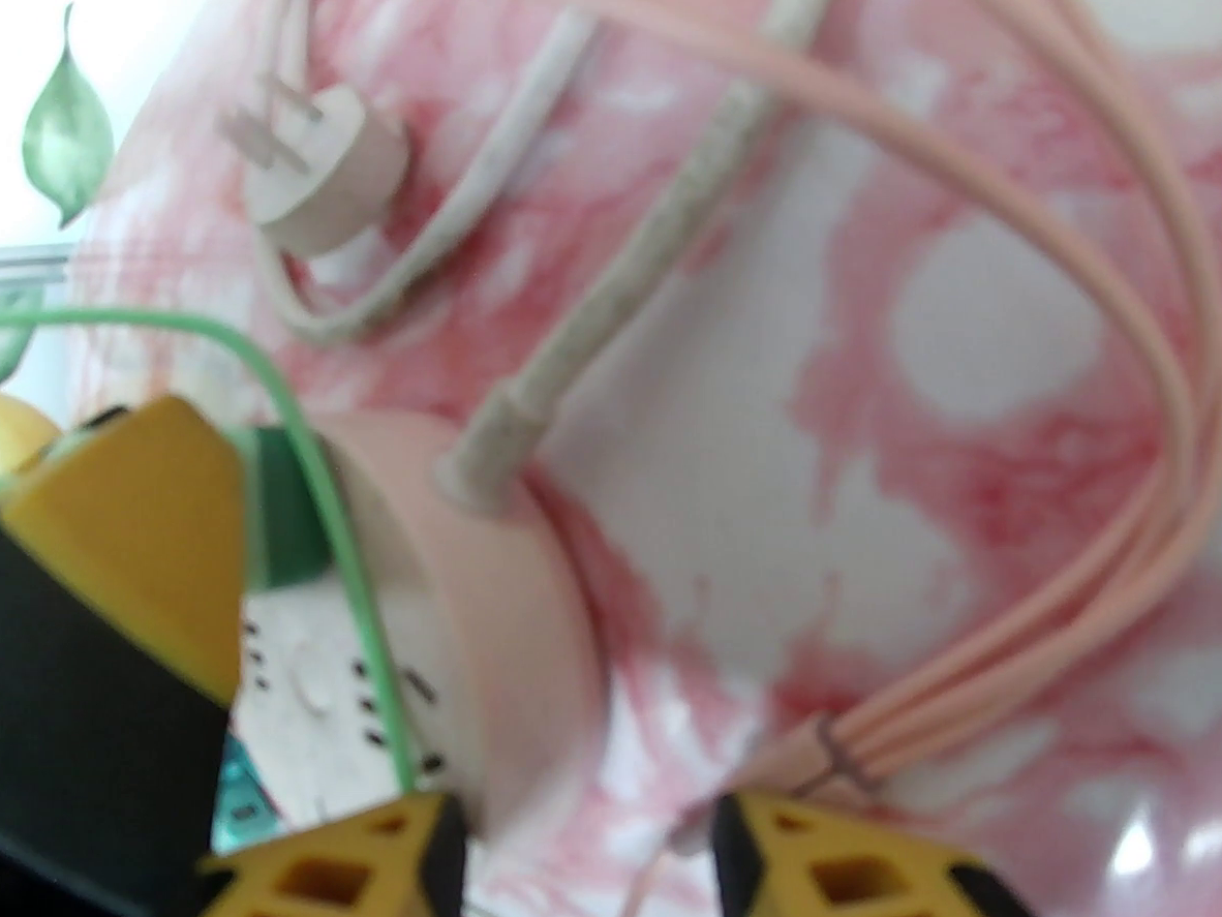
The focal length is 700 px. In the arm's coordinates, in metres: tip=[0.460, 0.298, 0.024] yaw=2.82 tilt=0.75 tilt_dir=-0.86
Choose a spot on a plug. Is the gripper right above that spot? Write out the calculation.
Plug: pixel (328, 160)
Where the gripper would land: (684, 777)
Offset right in the picture ≈ -0.064 m
Offset up in the picture ≈ 0.108 m
Picture right, in the arm's axes = (cos(yaw), sin(yaw)) = (cos(2.82), sin(2.82)) = (-0.949, 0.316)
Picture up, in the arm's axes = (-sin(yaw), cos(yaw)) = (-0.316, -0.949)
Move = offset right * picture right + offset up * picture up = -0.064 * (-0.949, 0.316) + 0.108 * (-0.316, -0.949) = (0.027, -0.123) m
Target = tip + move = (0.460, 0.298) + (0.027, -0.123) = (0.487, 0.175) m
Length of the move = sqrt(0.027^2 + (-0.123)^2) = 0.126 m
Lined up (within 0.02 m)? 0.126 >= 0.02, so no
